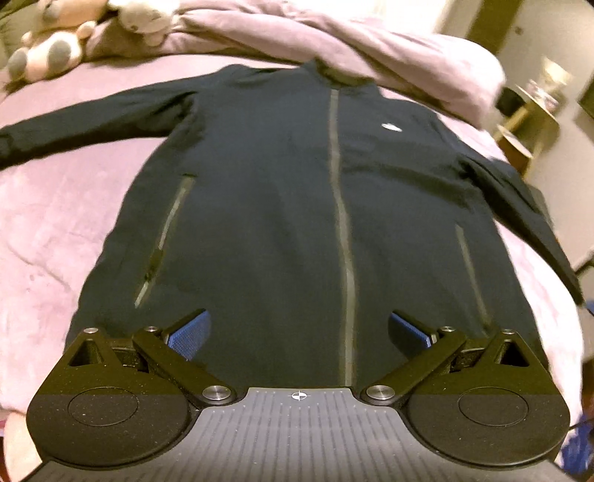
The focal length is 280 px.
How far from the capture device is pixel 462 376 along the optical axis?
0.197 ft

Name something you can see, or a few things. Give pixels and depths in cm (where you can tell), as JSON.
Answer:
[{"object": "bunched duvet", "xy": [333, 40], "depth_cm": 60.7}, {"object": "zip", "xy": [343, 236], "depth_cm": 28.5}, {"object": "jacket", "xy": [283, 222], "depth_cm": 28.0}, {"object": "pink bed", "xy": [55, 230]}]

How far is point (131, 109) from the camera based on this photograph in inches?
13.23

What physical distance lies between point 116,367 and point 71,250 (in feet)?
0.828

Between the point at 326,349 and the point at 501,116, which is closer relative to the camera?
the point at 326,349

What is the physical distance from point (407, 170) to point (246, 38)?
1.902 feet

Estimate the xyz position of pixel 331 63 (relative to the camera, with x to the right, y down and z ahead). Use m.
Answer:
(0.093, -0.496, 0.632)

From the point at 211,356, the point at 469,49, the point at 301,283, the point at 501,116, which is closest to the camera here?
the point at 211,356

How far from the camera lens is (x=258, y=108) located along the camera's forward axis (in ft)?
1.349

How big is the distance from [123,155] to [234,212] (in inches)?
8.29

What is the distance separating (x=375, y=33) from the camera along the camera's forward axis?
592 mm

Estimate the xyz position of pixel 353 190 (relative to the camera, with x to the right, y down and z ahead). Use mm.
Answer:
(70, -69, 338)

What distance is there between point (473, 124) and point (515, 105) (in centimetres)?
169.8

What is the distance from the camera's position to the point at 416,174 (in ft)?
1.256

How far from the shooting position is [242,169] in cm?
31.5

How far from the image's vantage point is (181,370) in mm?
68

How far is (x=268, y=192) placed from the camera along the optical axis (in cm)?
30.2

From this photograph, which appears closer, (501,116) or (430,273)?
(430,273)
